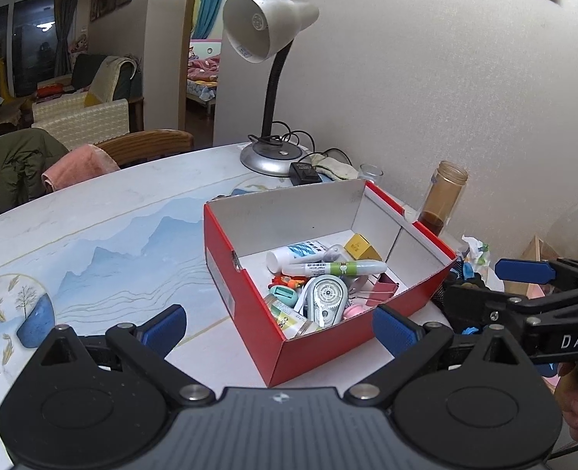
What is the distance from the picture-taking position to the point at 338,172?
2.316 ft

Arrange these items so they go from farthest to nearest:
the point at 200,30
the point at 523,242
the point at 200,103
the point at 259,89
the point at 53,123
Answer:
the point at 200,30, the point at 200,103, the point at 53,123, the point at 259,89, the point at 523,242

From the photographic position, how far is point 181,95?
78.31 inches

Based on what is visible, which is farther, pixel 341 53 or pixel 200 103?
pixel 200 103

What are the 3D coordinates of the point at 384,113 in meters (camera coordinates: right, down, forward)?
(0.254, -0.322, 0.690)

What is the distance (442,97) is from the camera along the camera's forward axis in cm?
56.4

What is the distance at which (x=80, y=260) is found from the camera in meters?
0.368

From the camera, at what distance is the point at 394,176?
73.8 cm

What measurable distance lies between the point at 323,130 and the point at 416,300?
0.646 m

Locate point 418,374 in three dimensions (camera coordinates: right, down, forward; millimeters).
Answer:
(36, 38, 67)

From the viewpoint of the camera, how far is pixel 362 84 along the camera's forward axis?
699 mm

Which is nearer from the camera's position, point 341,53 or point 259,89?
point 341,53

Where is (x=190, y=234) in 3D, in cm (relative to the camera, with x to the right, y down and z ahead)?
(-16.3, -0.1, 46.2)

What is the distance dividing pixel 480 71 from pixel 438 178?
322 millimetres

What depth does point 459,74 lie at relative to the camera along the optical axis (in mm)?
507

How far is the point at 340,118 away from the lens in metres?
0.792

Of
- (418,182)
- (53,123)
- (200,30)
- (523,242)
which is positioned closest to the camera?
(523,242)

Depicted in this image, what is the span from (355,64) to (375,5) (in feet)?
0.627

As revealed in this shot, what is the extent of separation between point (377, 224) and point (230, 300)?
11.01 inches

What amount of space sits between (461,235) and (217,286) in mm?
607

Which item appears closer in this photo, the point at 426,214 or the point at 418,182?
the point at 426,214

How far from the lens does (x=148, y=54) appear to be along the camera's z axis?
1.571 meters

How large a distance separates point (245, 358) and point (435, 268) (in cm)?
29.2
